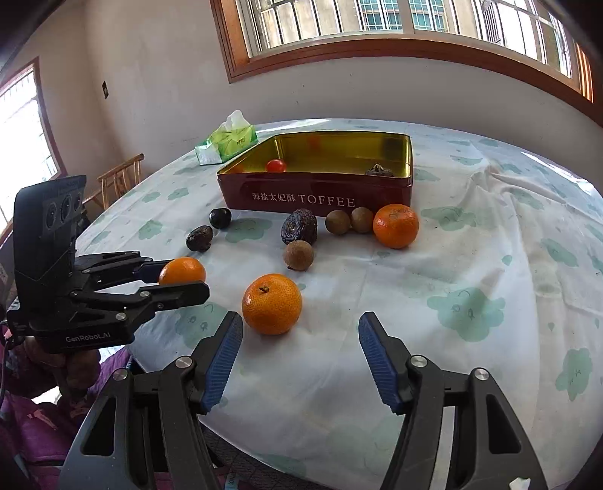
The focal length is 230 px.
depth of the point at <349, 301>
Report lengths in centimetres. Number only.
16.3
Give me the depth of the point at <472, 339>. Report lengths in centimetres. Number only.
11.7
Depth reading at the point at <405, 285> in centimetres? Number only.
16.2
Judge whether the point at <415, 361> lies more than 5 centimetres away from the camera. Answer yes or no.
yes
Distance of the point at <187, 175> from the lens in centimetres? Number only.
47.2
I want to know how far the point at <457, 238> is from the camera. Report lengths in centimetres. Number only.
18.5
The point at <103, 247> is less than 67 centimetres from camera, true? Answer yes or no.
yes
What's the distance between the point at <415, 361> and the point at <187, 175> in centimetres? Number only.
55.2
